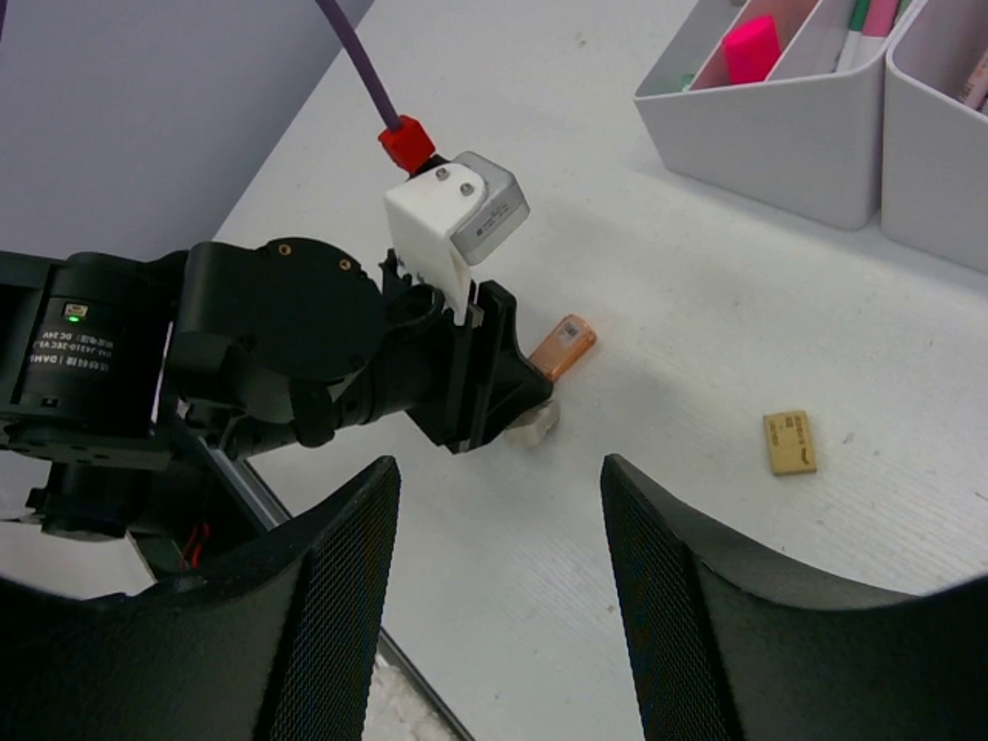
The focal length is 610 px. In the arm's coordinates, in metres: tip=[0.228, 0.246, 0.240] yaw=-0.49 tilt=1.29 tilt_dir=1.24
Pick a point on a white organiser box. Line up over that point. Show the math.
White organiser box: pixel (791, 142)
Where the gripper would land: (703, 545)
Gap right in the image ≈ 0.082 m
Gap up in the image ≈ 0.189 m
Image right, in the arm's axes = (cos(yaw), sin(yaw)) = (cos(-0.49), sin(-0.49)) = (0.882, -0.471)
Image up, in the arm's axes = (-sin(yaw), cos(yaw)) = (0.471, 0.882)
Move = gap right · image right + gap up · image up = 0.082 · (0.882, -0.471) + 0.189 · (0.471, 0.882) = (0.161, 0.128) m
New position = tip + move = (0.228, 0.246) + (0.161, 0.128) = (0.389, 0.374) m
Length of the move = √(0.161² + 0.128²) = 0.206 m
Lined up before the move (within 0.02 m)? 0.206 ≥ 0.02, so no
